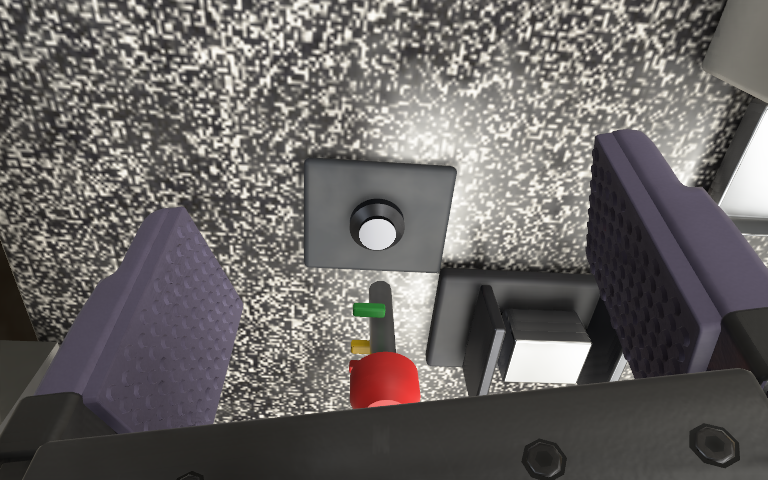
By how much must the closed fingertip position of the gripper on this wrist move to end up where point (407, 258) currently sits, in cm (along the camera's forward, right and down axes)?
(39.4, 2.1, 2.1)

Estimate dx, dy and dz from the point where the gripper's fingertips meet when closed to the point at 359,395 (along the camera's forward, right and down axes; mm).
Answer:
(184, -17, 96)

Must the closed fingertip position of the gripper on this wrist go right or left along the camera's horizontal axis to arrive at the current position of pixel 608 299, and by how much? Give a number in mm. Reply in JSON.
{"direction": "right", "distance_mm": 49}

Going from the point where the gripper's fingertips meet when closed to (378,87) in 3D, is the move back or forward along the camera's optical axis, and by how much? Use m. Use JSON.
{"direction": "forward", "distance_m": 0.311}

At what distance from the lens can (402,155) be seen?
477 millimetres

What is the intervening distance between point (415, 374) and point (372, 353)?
0.036 metres

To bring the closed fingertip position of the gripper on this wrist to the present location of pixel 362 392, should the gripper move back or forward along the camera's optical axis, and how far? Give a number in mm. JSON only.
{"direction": "forward", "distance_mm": 182}

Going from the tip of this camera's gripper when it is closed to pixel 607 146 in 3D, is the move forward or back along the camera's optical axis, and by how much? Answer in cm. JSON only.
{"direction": "back", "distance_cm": 2.4}

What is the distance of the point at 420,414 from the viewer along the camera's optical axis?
0.215 ft

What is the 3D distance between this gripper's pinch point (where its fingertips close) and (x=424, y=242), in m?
0.386

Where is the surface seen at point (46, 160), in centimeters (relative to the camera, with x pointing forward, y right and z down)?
(46.8, -30.2, -7.1)

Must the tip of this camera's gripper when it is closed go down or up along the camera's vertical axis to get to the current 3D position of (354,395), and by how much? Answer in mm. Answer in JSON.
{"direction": "down", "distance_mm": 97}

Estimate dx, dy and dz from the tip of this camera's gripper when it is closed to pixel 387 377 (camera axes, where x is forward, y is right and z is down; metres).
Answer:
(0.180, 0.000, 0.084)

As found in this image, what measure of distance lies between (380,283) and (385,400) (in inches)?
4.60

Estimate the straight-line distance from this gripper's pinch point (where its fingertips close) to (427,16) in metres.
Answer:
0.333

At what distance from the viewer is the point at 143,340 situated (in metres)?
0.101

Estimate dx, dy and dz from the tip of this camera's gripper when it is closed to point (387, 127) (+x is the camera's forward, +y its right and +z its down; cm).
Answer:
(33.1, 0.1, -9.7)

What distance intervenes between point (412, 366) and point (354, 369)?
0.037 m

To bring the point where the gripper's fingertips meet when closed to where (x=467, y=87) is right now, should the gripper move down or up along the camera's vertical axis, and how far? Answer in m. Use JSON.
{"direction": "up", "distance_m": 0.128}

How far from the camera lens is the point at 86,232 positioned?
510 mm
